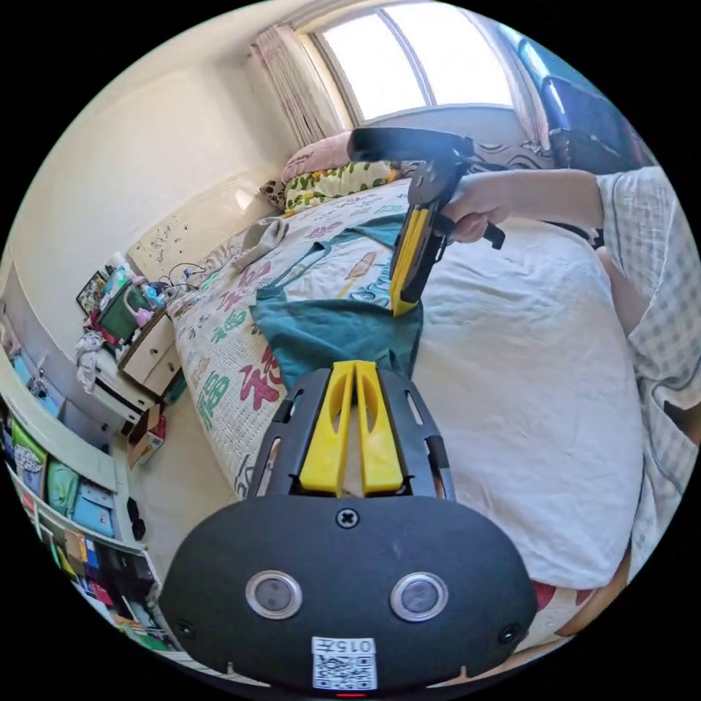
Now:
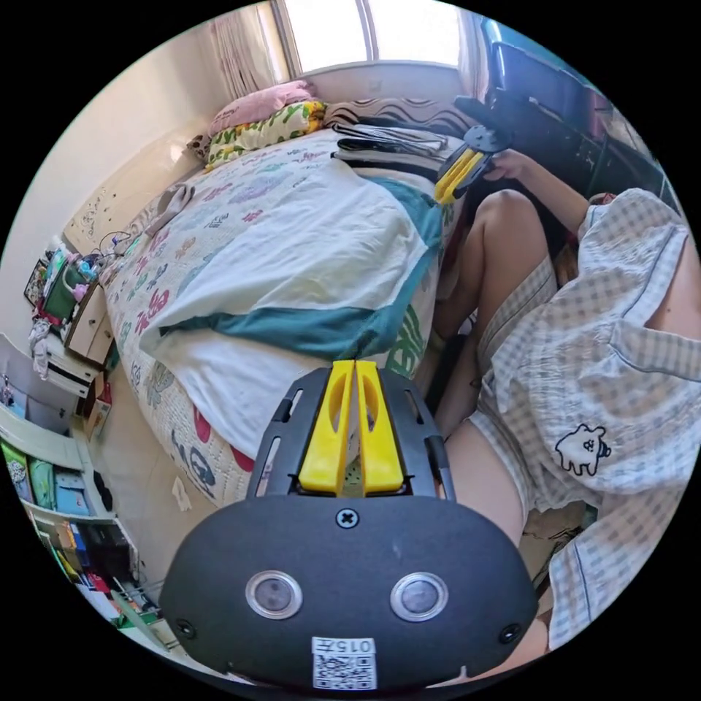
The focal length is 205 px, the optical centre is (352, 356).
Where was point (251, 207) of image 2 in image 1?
hidden
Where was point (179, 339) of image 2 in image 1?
hidden
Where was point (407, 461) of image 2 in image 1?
on the gripper
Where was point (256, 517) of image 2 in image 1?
on the gripper
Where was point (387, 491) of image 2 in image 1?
on the gripper
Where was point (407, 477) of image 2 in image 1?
on the gripper
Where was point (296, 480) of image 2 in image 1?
on the gripper
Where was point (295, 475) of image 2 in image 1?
on the gripper
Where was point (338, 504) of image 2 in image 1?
on the gripper
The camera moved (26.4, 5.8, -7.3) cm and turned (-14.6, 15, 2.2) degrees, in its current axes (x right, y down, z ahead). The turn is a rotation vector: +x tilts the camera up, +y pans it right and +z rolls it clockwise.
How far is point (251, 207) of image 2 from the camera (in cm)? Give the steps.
In image 1: hidden, so can't triangulate
Depth by eye: about 38.7 cm
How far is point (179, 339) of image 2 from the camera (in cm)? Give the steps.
In image 1: hidden, so can't triangulate
Depth by eye: about 24.8 cm
